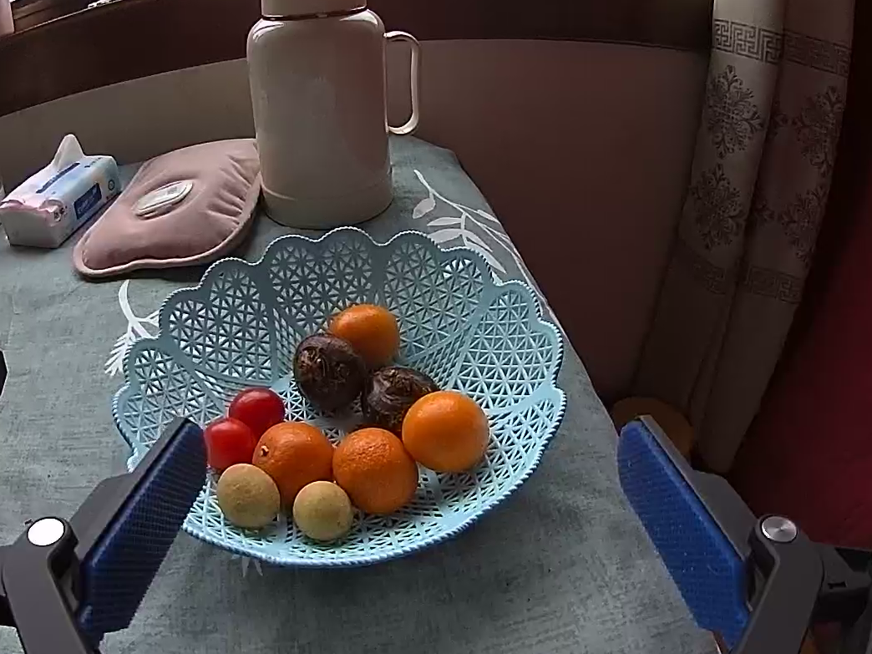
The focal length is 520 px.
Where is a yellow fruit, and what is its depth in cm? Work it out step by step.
Pixel: (443, 431)
Edge pixels: (402, 432), (489, 432)
Size in pixels = 489 - 402 = 87 px
Actual size ≈ 3.8 cm
Distance = focal length × actual size / size in pixels = 520 × 3.8 / 87 = 22.7 cm
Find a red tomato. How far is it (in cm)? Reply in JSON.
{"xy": [257, 408], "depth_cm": 24.7}
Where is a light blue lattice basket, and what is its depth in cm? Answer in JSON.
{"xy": [476, 332], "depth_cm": 29.1}
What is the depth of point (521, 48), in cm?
66.9
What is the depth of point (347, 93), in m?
0.40
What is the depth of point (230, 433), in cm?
22.6
